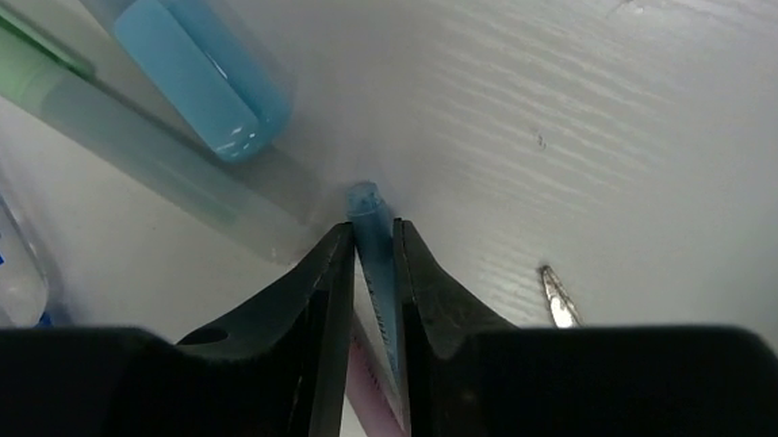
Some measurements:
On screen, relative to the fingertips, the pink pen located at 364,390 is lower.
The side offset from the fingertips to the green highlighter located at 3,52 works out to 8.8 cm to the left.
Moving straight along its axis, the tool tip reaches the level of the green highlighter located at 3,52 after 2.2 cm.
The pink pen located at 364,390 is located 5.7 cm from the end effector's fingertips.
